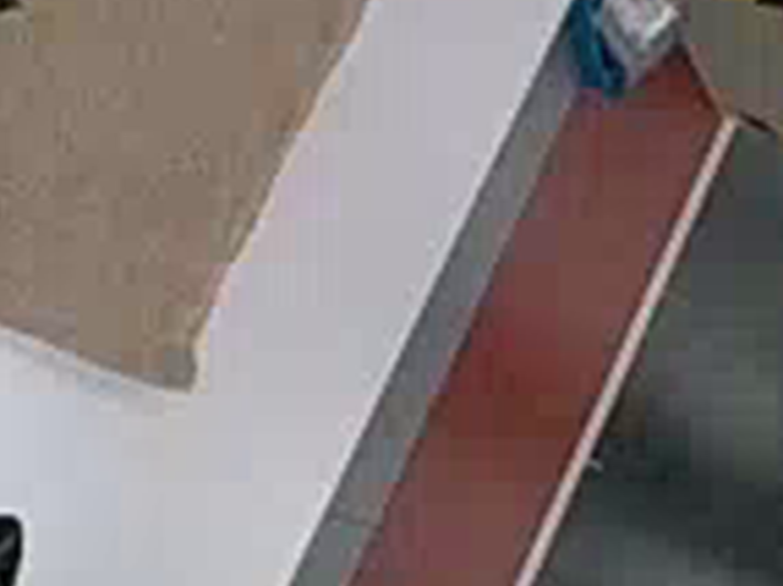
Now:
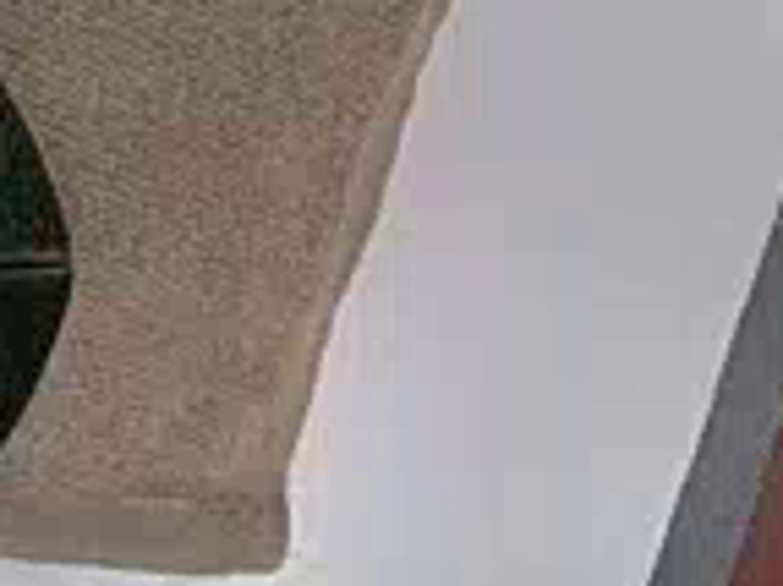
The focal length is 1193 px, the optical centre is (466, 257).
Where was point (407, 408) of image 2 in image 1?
[256, 322]
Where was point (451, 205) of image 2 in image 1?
[295, 220]
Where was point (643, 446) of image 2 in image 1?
[362, 371]
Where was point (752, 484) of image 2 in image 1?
[381, 497]
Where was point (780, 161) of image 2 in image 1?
[457, 222]
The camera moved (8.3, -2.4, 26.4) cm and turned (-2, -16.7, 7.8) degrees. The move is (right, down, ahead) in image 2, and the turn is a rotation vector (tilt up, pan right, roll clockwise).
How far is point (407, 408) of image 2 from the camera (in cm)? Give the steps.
Same point in image 1: (256, 322)
Lens distortion: small
With the camera's turn undone = (256, 322) rotated by (2, 16.7, -7.8) degrees = (613, 284)
Parallax in x = 613 - 407 = 206 px
Pixels from centre = 613 - 466 = 147 px
Depth = (focal length × move right - pixels from centre × move ahead) / parallax = (1193 × 8.3 - 147 × 26.4) / 206 = (9901.9 - 3880.8) / 206 = 6021.1 / 206 = 29.2 cm
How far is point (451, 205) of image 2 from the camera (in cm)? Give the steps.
Same point in image 1: (295, 220)
Lens distortion: small
With the camera's turn undone = (295, 220) rotated by (2, 16.7, -7.8) degrees = (638, 178)
Parallax in x = 638 - 451 = 187 px
Pixels from centre = 638 - 466 = 172 px
Depth = (focal length × move right - pixels from centre × move ahead) / parallax = (1193 × 8.3 - 172 × 26.4) / 187 = (9901.9 - 4540.8) / 187 = 5361.1 / 187 = 28.7 cm
